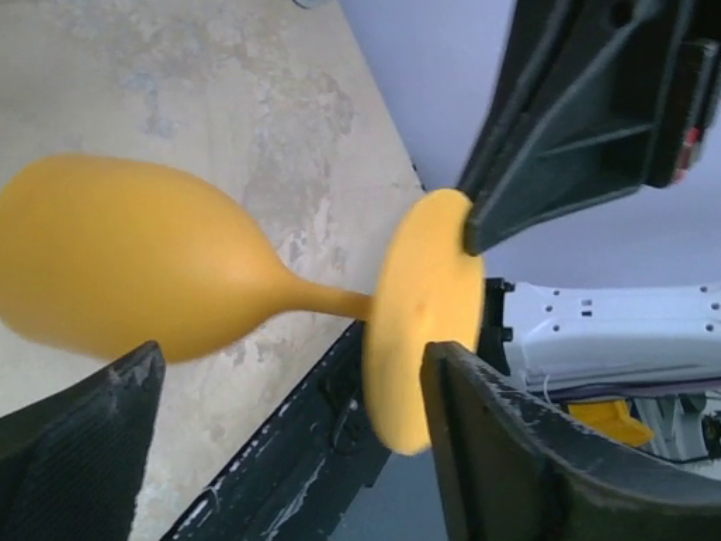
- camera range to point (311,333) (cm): 55.8
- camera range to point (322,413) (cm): 54.0
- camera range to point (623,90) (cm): 20.2
